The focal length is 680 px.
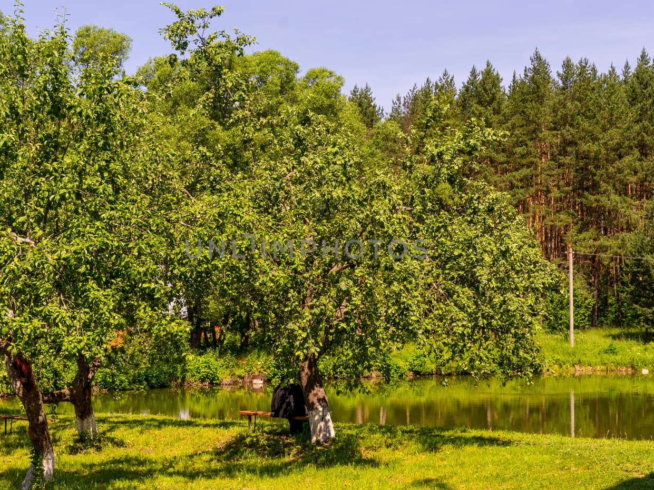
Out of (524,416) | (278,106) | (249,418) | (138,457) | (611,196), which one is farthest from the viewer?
(611,196)

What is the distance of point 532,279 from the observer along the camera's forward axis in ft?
60.2

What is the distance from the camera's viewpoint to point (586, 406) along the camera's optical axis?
112ft

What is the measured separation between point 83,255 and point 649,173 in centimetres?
6371

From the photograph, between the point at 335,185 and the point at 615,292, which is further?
the point at 615,292

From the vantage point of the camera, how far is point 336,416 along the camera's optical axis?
3097 cm

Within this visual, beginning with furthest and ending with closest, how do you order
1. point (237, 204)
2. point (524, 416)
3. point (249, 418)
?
point (524, 416) → point (249, 418) → point (237, 204)

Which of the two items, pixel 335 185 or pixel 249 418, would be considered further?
pixel 249 418

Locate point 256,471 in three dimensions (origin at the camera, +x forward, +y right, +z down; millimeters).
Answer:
(17732, -1845, 5926)

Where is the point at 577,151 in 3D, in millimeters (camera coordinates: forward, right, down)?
(65466, 23735, -8883)

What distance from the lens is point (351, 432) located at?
866 inches

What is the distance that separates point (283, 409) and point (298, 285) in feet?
19.7

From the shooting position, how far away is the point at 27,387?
1463 centimetres

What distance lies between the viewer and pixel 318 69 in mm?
48566

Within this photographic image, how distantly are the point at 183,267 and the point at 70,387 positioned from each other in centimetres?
697

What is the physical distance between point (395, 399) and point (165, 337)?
21.1m

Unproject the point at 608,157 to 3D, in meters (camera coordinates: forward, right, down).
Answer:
(63.91, 25.96, -8.12)

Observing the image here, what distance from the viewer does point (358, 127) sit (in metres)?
47.3

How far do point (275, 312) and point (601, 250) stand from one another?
50271 mm

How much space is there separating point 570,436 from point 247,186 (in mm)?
14557

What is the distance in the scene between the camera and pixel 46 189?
13226 mm

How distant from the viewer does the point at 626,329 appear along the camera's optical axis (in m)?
60.2

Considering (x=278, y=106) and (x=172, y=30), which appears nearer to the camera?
(x=172, y=30)
